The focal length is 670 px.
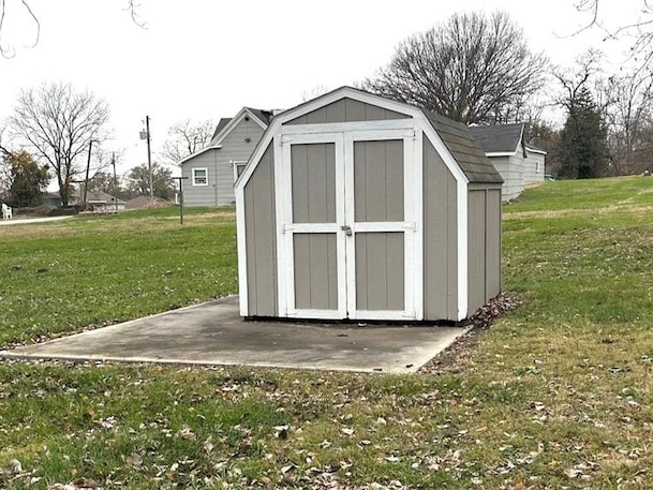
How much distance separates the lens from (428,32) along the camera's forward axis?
3679 cm

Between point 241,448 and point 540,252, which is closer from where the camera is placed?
point 241,448

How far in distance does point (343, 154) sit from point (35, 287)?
22.9ft

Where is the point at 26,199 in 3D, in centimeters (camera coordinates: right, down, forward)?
(-2273, -341, 5051)

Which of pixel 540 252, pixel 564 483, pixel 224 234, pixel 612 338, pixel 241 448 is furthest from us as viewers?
pixel 224 234

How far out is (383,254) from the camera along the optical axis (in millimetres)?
6954

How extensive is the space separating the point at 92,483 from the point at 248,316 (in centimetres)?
414

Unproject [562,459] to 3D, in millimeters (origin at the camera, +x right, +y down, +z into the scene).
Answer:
(1207, 1098, 3417)

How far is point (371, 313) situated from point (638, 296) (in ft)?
10.9

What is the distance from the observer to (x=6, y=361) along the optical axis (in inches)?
236

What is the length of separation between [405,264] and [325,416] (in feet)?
9.54

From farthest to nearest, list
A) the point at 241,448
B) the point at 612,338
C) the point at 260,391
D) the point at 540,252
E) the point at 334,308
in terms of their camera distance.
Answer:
the point at 540,252, the point at 334,308, the point at 612,338, the point at 260,391, the point at 241,448

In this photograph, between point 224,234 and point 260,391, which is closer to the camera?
point 260,391

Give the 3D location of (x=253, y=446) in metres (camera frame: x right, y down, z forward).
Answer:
(-0.41, 1.14, 3.78)

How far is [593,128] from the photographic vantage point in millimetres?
40919

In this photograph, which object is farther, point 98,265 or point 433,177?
point 98,265

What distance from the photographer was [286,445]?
3.78m

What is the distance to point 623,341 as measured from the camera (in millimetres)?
5799

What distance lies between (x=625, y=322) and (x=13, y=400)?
551 centimetres

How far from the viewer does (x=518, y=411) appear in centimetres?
416

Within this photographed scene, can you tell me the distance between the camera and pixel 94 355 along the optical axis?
19.9ft

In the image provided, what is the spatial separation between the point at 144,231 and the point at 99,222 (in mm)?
7810

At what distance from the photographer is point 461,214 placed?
6716mm
